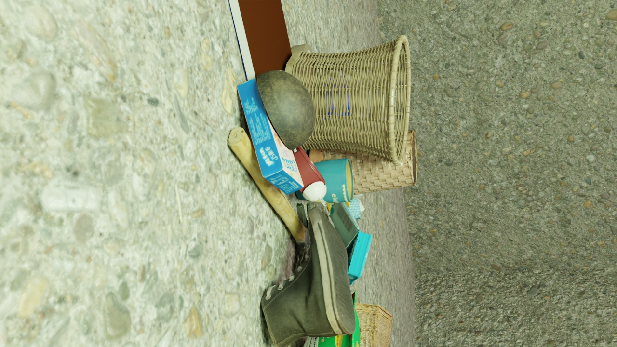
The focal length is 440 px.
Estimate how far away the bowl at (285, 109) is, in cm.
65.2
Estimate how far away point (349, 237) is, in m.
0.946
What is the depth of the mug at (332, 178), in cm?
86.5
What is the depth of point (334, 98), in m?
1.091
